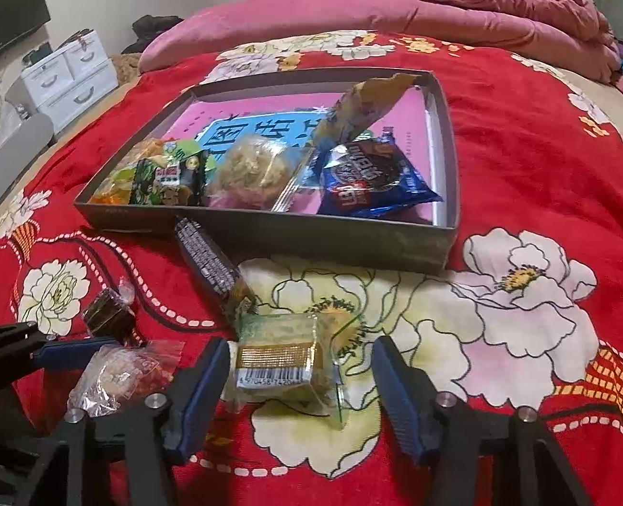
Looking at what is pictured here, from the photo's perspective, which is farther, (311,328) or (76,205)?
(76,205)

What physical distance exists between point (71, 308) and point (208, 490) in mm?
166

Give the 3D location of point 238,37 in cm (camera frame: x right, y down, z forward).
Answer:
(-16.4, -50.5, 53.3)

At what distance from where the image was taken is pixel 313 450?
0.095m

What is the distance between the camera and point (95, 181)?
224 millimetres

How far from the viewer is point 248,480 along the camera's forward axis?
90mm

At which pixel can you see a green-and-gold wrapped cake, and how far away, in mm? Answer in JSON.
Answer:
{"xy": [287, 362], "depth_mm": 103}

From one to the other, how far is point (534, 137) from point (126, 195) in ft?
1.143

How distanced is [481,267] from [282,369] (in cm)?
11.1

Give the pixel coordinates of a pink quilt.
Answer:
(498, 7)

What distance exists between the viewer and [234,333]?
0.464 feet

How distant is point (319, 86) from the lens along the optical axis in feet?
0.960

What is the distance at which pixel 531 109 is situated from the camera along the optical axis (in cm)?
22.2

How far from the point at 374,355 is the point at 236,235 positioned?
0.333ft

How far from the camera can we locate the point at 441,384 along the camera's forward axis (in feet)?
0.337

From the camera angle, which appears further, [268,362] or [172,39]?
[172,39]

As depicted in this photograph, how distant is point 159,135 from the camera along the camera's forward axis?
29.3 cm

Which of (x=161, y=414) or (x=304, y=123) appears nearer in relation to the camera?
(x=161, y=414)

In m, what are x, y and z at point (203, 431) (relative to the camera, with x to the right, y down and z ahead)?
(-0.034, 0.056, 0.076)
